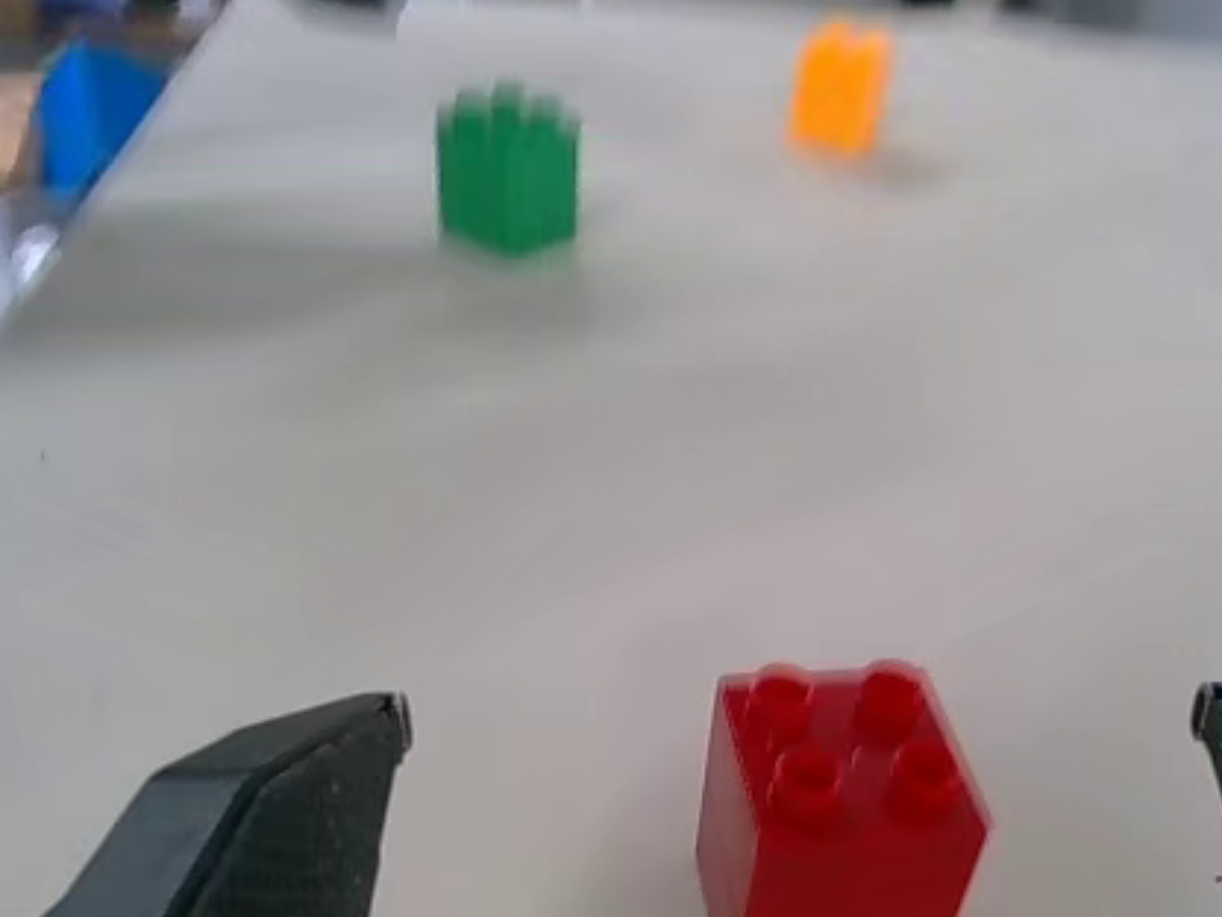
The physical width of the orange-yellow cube at (847, 63) comes out to 0.035 metres.
In terms of distance to the camera, between the red cube at (841, 839) and the orange-yellow cube at (847, 63) the larger belongs to the orange-yellow cube.
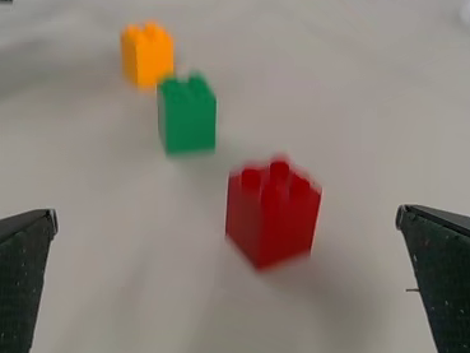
The physical width of the red cube at (271, 213) comes out to 0.042 metres.
In terms of distance to the camera, between the orange-yellow cube at (147, 45) and the red cube at (271, 213) the larger belongs to the orange-yellow cube.
